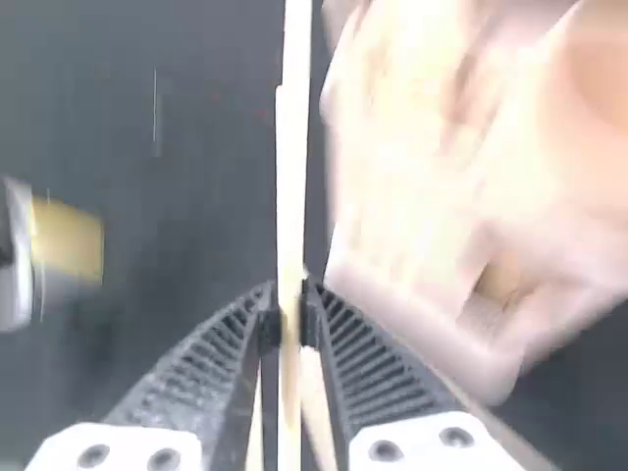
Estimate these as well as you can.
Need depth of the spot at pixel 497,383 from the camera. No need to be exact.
In camera coordinates, the spot at pixel 497,383 has a depth of 27 cm.
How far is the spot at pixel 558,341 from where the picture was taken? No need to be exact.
Along the camera's viewing axis, the spot at pixel 558,341 is 28 cm out.
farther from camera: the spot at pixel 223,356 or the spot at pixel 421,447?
Between the spot at pixel 223,356 and the spot at pixel 421,447, the greater distance from the camera belongs to the spot at pixel 223,356.
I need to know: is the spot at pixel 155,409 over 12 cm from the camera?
no
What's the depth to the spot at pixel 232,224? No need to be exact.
In this image, the depth of the spot at pixel 232,224 is roughly 31 cm.
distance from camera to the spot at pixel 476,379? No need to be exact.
The distance between the lens and the spot at pixel 476,379 is 27 cm.
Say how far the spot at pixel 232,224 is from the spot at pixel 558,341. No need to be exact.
The distance separating the spot at pixel 232,224 and the spot at pixel 558,341 is roughly 23 cm.
